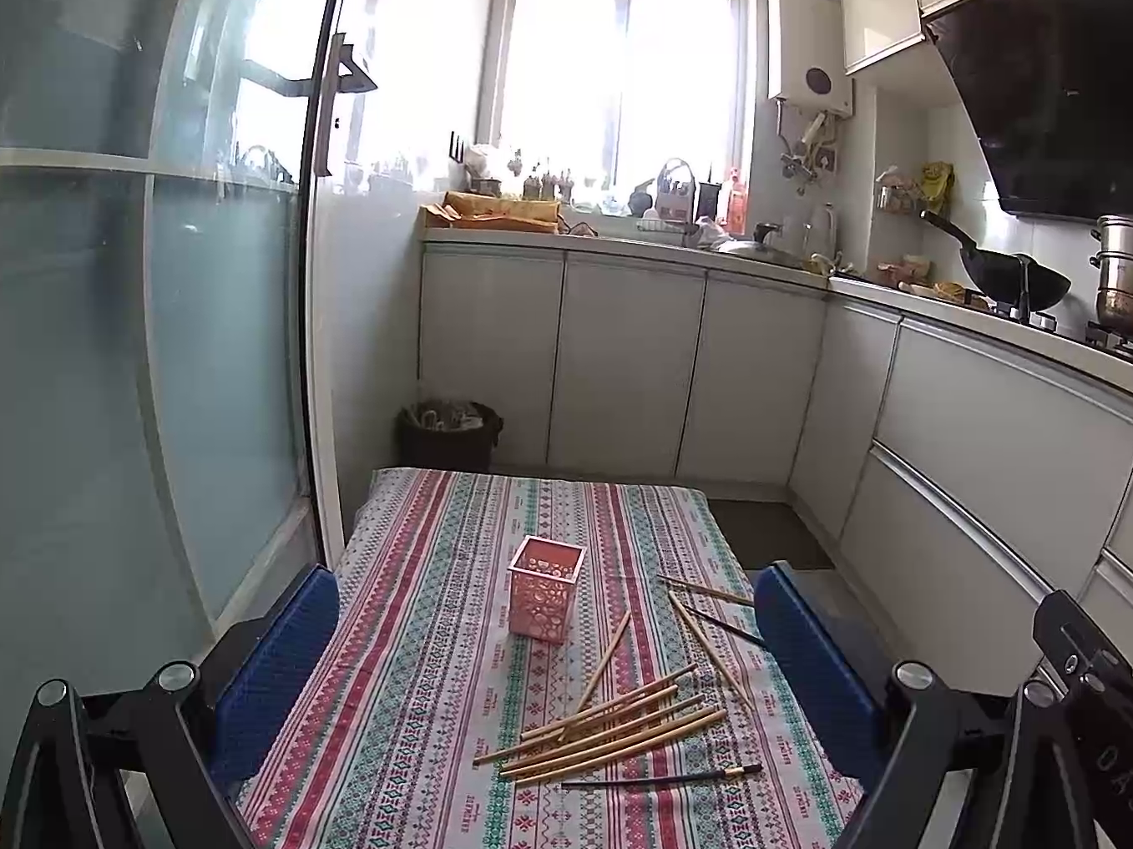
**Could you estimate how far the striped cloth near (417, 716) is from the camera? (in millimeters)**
449

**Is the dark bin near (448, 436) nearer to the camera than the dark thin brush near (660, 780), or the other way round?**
dark thin brush

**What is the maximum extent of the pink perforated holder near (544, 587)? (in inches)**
4.8

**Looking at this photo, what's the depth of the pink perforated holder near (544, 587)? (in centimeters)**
55.2

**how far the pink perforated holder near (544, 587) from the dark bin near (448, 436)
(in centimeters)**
76.5

